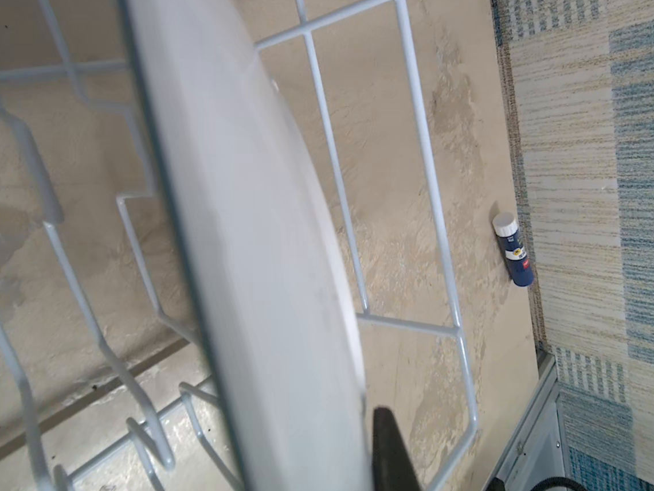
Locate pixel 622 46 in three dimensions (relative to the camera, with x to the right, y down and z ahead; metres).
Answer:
(0.320, -0.201, 0.374)

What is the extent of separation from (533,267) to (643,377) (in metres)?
0.192

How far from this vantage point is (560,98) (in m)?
0.439

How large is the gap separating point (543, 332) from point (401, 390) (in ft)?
1.232

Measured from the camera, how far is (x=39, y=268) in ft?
0.580

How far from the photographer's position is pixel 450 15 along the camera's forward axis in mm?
351

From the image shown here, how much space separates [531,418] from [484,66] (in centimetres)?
45.8

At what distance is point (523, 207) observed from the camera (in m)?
0.533

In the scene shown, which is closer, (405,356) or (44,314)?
(44,314)

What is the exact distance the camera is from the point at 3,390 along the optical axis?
0.575ft

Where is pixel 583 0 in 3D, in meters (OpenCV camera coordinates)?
(0.283, -0.253, 0.382)

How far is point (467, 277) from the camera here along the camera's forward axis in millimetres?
409

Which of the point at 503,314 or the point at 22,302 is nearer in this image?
the point at 22,302

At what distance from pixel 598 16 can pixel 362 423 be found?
0.501 m

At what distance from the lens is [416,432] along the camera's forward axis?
369 mm

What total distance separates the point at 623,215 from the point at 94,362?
540mm

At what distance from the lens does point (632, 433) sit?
557mm

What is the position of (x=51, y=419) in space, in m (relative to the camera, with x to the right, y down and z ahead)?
(-0.119, 0.070, 0.186)

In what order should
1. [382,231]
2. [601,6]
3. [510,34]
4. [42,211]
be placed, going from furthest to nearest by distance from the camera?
[510,34]
[601,6]
[382,231]
[42,211]

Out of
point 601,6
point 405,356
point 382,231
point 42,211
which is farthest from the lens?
point 601,6

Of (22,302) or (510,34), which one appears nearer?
(22,302)

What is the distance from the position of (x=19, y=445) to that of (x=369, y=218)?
0.225m

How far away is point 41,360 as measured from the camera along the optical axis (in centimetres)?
18.2
